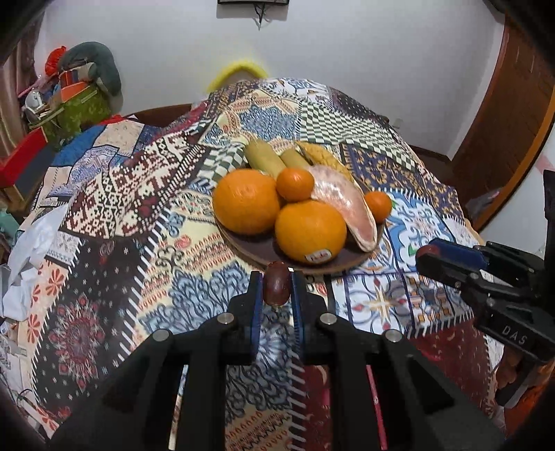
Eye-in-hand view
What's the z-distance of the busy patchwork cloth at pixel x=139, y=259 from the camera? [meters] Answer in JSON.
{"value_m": 0.161}
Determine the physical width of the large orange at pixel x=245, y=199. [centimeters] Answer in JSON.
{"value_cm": 5.8}
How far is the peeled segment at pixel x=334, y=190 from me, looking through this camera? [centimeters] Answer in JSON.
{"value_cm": 19.9}
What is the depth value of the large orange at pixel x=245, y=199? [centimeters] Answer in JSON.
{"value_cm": 17.5}
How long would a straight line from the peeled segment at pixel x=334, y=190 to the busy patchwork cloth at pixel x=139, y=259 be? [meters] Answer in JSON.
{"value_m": 0.193}
